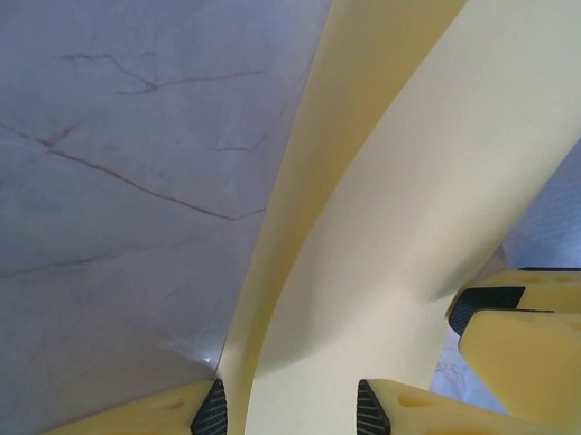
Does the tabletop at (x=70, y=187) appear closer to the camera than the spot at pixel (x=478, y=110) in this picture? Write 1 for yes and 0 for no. 1
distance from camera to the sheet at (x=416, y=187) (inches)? 3.9
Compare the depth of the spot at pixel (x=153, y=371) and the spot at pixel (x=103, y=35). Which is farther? spot at pixel (x=153, y=371)
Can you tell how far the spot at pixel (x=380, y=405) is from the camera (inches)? 2.9
